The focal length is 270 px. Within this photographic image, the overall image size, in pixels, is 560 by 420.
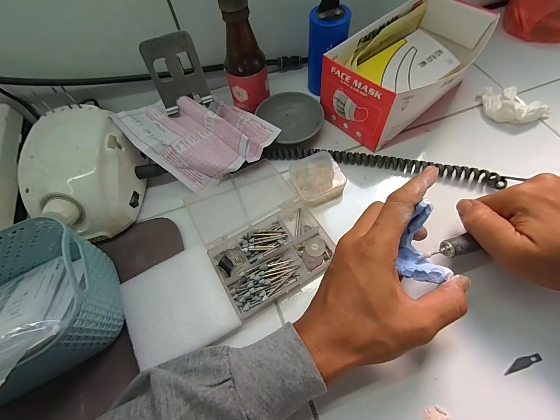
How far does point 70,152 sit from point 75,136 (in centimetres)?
2.0

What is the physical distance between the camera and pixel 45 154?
27.3cm

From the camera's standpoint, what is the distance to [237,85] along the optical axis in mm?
346

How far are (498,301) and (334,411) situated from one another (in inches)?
7.18

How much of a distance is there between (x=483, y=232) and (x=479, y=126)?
8.29 inches

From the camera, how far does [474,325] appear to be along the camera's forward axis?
0.817 feet

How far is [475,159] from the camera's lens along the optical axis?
1.177 feet

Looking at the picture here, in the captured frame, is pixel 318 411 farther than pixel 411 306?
Yes

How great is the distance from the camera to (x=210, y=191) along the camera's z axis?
33.6 cm

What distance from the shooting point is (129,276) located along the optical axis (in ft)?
0.926

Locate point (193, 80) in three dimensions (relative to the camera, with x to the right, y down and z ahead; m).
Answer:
(-0.107, -0.160, 0.338)

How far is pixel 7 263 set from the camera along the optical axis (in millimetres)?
259

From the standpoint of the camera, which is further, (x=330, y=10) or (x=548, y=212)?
(x=330, y=10)

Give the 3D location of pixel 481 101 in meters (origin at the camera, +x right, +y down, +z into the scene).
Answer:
(0.275, -0.149, 0.373)

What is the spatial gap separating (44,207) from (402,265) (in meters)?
0.341

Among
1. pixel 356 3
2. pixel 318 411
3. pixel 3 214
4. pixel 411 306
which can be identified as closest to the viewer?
pixel 411 306

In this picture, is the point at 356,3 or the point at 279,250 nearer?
the point at 279,250

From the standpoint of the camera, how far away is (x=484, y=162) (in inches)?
14.20

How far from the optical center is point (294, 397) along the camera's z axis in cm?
19.2

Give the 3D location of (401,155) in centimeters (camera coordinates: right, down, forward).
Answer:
(15.3, -6.9, 34.4)

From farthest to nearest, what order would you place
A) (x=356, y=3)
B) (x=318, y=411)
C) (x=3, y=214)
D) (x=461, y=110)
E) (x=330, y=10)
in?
(x=356, y=3)
(x=461, y=110)
(x=330, y=10)
(x=3, y=214)
(x=318, y=411)

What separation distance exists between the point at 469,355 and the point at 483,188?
185 mm

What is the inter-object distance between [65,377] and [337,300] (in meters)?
0.255
